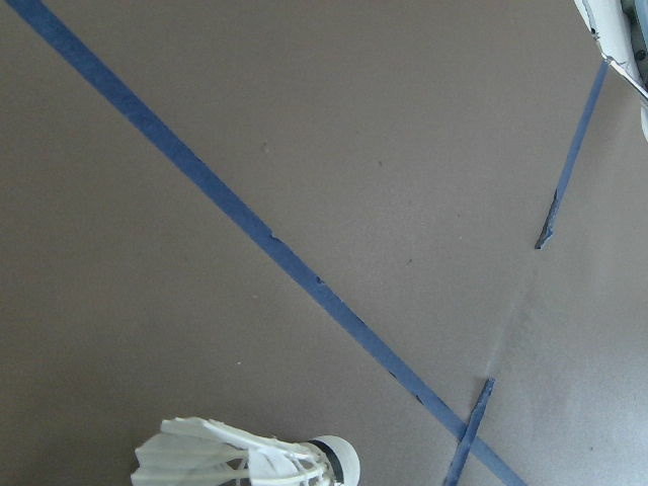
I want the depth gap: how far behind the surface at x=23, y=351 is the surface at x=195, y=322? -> roughly 3.6 centimetres
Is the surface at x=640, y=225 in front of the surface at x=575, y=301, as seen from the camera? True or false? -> false
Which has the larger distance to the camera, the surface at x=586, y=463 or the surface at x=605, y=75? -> the surface at x=605, y=75
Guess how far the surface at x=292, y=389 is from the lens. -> roughly 21.9 centimetres
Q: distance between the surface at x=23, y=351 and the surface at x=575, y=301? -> roughly 37.7 centimetres
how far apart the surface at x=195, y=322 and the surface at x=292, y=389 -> roughly 5.6 centimetres
